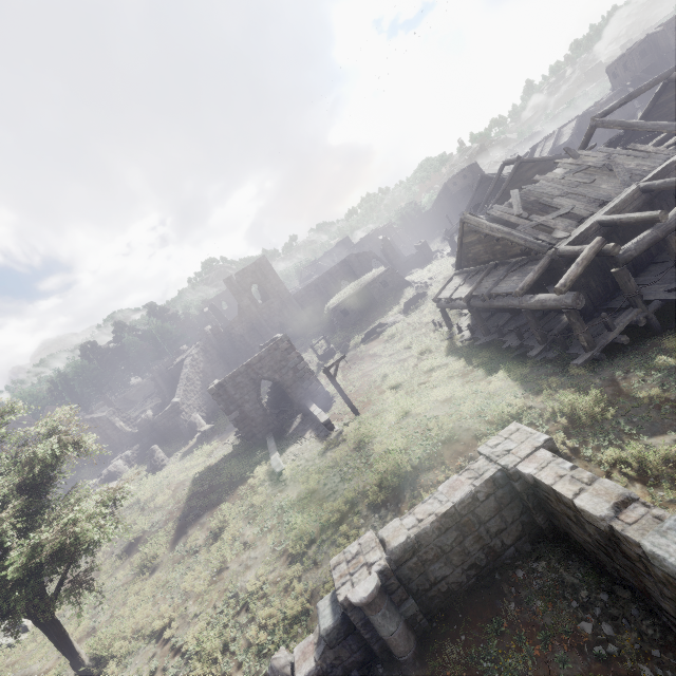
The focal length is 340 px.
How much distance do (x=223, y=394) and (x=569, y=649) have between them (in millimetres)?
18943

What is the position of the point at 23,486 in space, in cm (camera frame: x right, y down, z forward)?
(-979, 462, 1053)

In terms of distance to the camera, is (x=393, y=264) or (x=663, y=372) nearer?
(x=663, y=372)

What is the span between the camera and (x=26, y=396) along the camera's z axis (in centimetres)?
5975

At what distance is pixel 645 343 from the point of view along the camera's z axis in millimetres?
12086

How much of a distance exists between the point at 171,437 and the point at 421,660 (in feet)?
108

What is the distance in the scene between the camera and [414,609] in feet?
24.5

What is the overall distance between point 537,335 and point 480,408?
15.2ft

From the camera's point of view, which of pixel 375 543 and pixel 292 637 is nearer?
pixel 375 543

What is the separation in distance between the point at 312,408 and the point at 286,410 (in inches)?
250

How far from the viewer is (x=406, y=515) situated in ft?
27.3

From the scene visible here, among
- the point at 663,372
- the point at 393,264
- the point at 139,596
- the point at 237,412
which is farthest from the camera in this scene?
the point at 393,264

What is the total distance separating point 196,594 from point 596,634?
12592 millimetres

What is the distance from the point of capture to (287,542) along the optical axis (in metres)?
12.4

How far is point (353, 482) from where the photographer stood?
13.2 metres

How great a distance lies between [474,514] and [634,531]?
3195mm

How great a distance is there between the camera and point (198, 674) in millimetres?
9445

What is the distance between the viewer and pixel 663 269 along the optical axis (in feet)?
45.0

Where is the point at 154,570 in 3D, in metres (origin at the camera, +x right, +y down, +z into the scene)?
(-8.29, 10.54, 15.29)

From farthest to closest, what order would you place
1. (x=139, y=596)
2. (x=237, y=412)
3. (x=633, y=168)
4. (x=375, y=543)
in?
(x=237, y=412) → (x=633, y=168) → (x=139, y=596) → (x=375, y=543)

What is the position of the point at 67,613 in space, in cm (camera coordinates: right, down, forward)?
(-1261, 1280, 1573)

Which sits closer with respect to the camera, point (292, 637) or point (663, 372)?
point (292, 637)

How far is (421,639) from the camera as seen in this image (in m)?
7.55
